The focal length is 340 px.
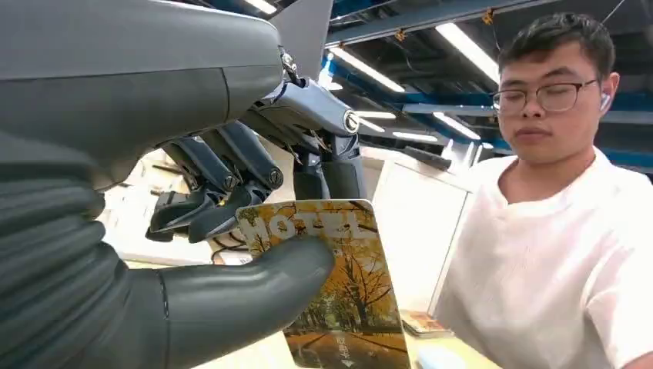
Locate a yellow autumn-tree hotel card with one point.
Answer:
(339, 288)

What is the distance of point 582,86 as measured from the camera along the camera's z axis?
18.23 inches

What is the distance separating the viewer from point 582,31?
1.472 ft

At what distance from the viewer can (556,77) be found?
468mm
